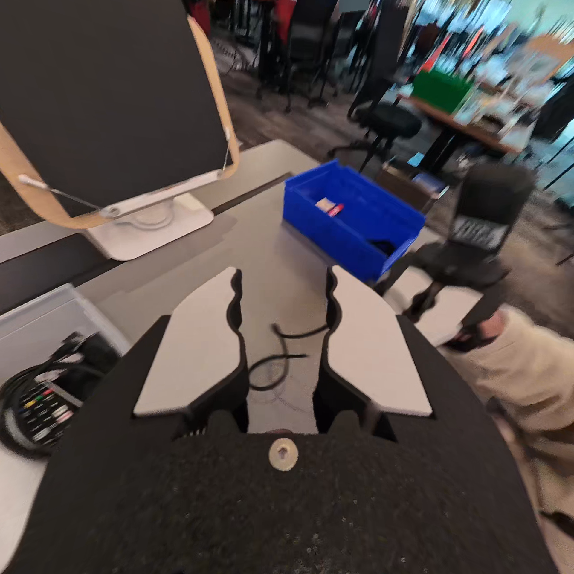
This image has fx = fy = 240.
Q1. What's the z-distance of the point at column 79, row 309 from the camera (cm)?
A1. 33.4

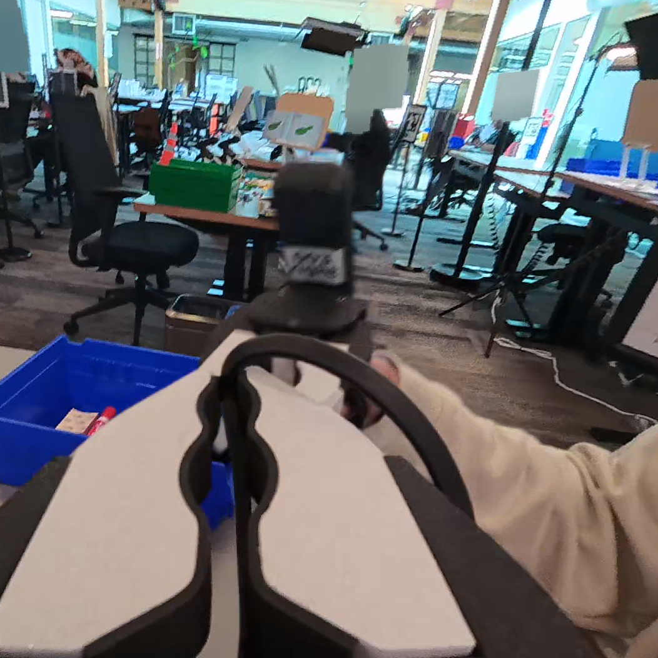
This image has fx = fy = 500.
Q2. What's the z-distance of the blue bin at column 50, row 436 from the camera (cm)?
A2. 45.1

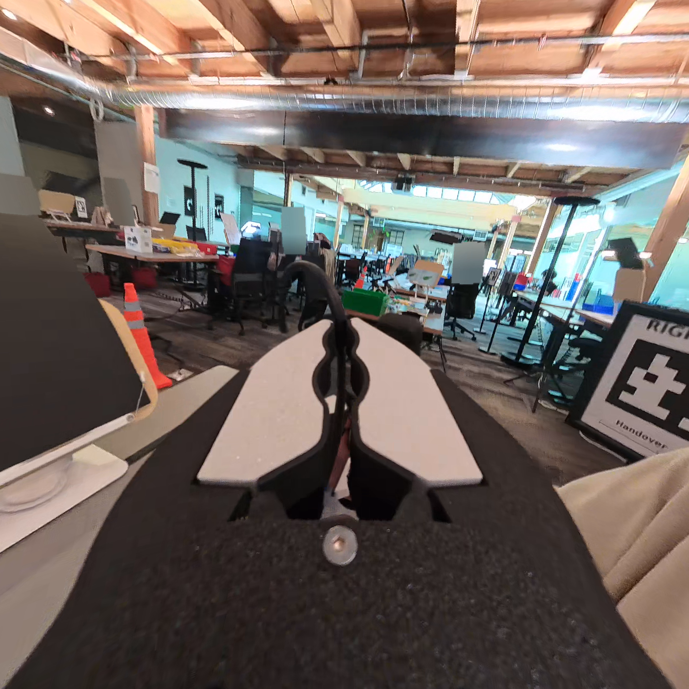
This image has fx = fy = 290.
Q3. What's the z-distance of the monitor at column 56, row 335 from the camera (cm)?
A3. 45.5

